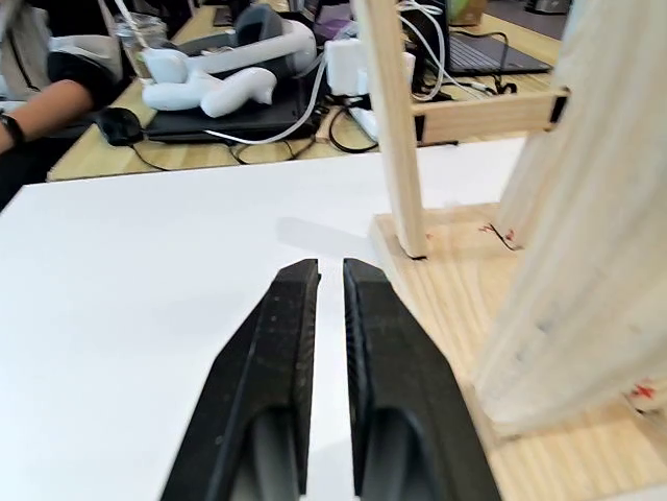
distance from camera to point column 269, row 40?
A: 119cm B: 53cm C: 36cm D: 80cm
B
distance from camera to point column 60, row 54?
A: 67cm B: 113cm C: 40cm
A
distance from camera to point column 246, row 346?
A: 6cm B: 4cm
A
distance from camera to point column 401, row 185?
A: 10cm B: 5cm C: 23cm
C
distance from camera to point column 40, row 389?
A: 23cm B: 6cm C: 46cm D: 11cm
A
